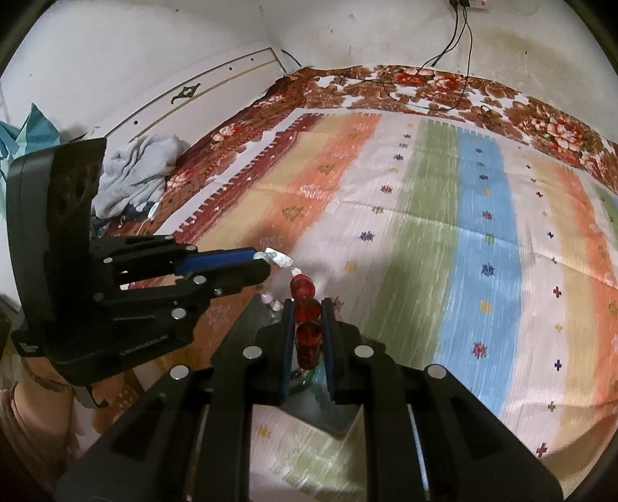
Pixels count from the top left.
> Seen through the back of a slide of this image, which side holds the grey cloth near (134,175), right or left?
right
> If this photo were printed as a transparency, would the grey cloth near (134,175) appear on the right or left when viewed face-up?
left
